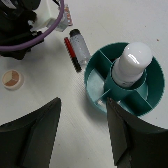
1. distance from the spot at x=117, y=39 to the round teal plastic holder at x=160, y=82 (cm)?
18.3 centimetres
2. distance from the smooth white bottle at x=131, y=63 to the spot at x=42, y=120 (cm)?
12.0 centimetres
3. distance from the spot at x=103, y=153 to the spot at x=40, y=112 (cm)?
24.8 centimetres
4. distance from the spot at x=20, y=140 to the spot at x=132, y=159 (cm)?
5.5 centimetres
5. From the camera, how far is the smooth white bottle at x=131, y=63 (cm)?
16.3 centimetres
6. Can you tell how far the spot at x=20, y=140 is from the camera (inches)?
2.5 inches
